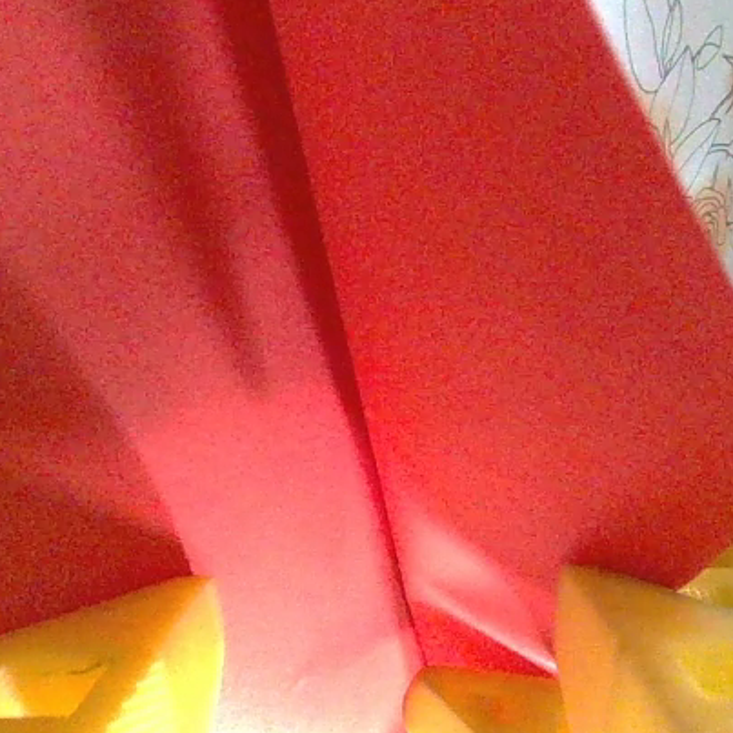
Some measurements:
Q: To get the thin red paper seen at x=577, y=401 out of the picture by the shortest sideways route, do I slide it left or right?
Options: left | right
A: right
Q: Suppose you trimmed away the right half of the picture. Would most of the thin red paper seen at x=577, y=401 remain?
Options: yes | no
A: no
